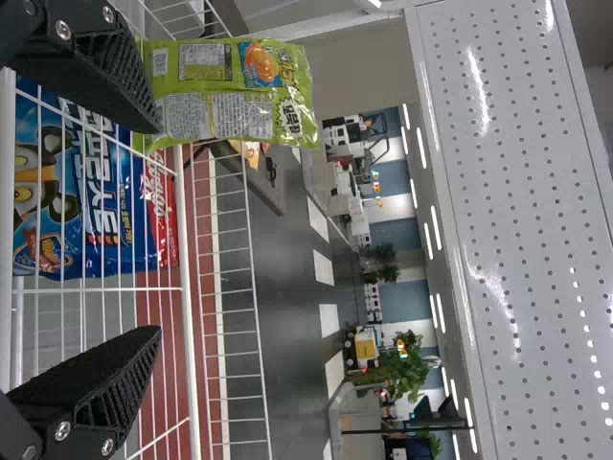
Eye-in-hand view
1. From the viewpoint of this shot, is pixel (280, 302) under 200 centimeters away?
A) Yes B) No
B
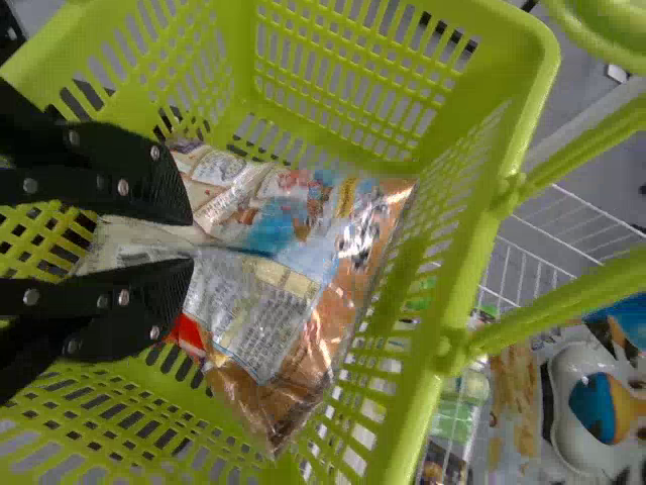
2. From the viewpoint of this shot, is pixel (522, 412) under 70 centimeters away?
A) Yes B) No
A
